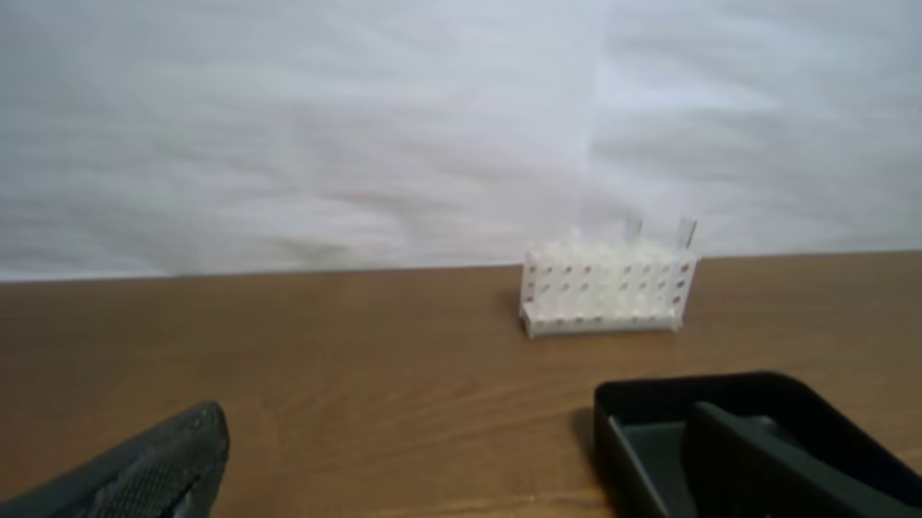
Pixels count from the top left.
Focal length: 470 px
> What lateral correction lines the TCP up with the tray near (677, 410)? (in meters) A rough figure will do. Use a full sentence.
Laterally, the tray near (677, 410) lies away from the gripper tips by 0.18 m right.
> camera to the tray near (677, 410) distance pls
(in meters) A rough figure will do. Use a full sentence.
Seen from the camera, the tray near (677, 410) lies at a depth of 0.39 m.
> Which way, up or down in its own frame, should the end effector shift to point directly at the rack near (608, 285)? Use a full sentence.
To aim directly at the rack near (608, 285), the end effector must shift, in its own frame, down.
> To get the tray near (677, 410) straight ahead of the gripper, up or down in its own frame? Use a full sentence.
For pointing at the tray near (677, 410), the required vertical shift in the gripper's frame is down.
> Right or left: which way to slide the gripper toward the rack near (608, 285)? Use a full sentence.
Aligning the TCP with the rack near (608, 285) requires a shift to the right.
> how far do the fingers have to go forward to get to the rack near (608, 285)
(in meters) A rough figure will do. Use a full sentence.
Along the gripper's pointing direction, the rack near (608, 285) lies ahead of the fingertips by 0.38 m.
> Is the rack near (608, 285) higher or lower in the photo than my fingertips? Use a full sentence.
In the photo, the rack near (608, 285) appears higher than the fingertips.
